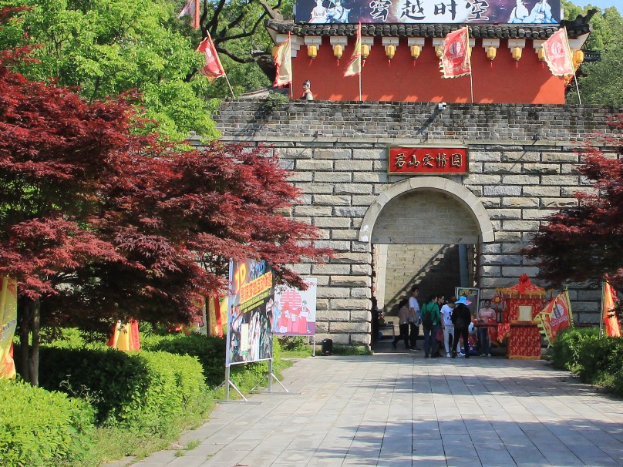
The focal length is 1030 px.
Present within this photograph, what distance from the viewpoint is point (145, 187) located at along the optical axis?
34.2ft

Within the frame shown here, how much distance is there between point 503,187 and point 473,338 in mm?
3311

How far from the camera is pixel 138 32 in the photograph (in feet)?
68.3

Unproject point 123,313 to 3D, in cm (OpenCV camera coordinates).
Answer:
(-175, 75, 1019)

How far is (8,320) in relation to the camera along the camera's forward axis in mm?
8748

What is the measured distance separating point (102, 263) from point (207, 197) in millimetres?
1339

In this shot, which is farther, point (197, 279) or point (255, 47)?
point (255, 47)

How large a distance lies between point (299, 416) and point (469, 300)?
12.1m

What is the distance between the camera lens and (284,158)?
21.3m

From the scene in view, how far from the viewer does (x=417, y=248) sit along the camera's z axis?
28.0 metres

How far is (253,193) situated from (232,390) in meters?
2.87

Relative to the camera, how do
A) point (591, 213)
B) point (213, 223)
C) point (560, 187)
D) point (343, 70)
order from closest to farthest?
point (213, 223), point (591, 213), point (560, 187), point (343, 70)

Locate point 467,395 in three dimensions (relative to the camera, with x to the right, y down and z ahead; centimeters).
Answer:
(206, 214, 1353)

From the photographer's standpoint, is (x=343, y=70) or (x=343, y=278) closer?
(x=343, y=278)

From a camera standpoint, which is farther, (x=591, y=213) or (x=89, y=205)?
(x=591, y=213)

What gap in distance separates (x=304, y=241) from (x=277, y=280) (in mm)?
2186

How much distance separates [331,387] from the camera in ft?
48.3

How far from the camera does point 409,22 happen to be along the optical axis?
2461 centimetres

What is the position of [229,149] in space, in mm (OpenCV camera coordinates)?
(-1025, -1071, 13333)

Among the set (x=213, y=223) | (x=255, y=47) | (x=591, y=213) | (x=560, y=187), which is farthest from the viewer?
(x=255, y=47)

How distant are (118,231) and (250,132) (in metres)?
11.7

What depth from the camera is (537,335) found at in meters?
20.4

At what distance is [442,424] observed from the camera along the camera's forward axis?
1074 centimetres
